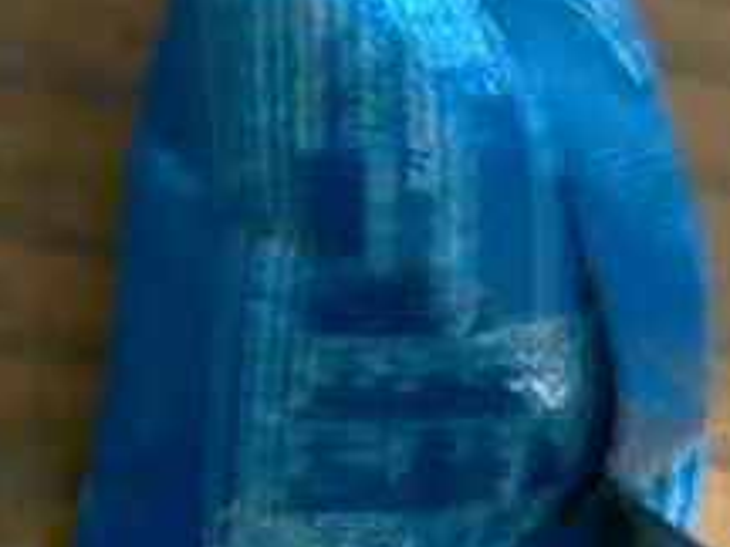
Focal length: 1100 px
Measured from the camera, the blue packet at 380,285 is 8 centimetres away.
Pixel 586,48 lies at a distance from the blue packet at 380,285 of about 3 centimetres.
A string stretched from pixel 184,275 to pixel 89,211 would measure 2 centimetres.
